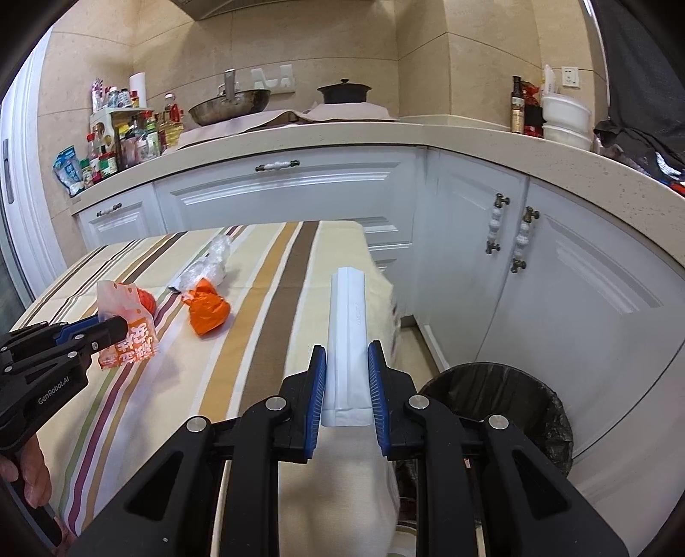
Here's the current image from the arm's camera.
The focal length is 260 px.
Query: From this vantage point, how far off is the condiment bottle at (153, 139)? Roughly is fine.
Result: 62 centimeters
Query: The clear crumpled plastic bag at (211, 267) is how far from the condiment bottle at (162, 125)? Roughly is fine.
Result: 94 centimeters
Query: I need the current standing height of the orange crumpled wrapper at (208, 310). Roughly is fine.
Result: 4 centimeters
